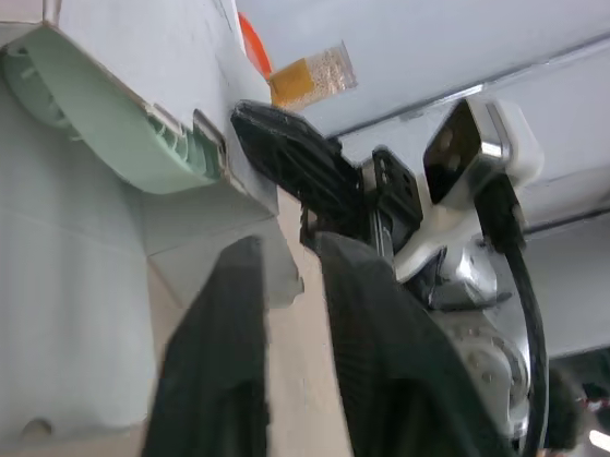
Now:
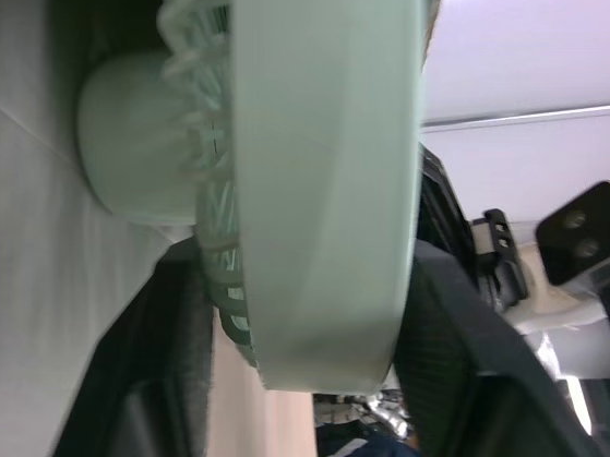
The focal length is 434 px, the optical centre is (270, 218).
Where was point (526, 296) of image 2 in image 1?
[422, 218]
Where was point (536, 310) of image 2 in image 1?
[433, 229]
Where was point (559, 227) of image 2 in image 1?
[438, 149]
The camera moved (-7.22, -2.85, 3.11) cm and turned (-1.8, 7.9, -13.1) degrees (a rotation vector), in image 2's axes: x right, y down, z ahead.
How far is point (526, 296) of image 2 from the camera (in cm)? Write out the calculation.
Match in image 1: (422, 218)
Lens distortion: small
With the camera's turn undone = (422, 218) rotated by (1.8, -7.9, 13.1) degrees = (356, 231)
Shift in x = 356 - 526 = -170 px
Pixels from centre = 356 - 270 = 86 px
Depth = (focal length · move right - pixels from centre · move ahead) / shift = (434 · (-7.22) - 86 · 3.11) / (-170) = (-3133.48 - 267.46) / (-170) = -3400.94 / (-170) = 20.0 cm
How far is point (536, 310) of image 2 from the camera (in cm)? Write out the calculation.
Match in image 1: (433, 229)
Lens distortion: small
With the camera's turn undone = (433, 229) rotated by (1.8, -7.9, 13.1) degrees = (363, 244)
Shift in x = 363 - 536 = -173 px
Pixels from centre = 363 - 270 = 93 px
Depth = (focal length · move right - pixels from centre · move ahead) / shift = (434 · (-7.22) - 93 · 3.11) / (-173) = (-3133.48 - 289.23) / (-173) = -3422.71 / (-173) = 19.8 cm
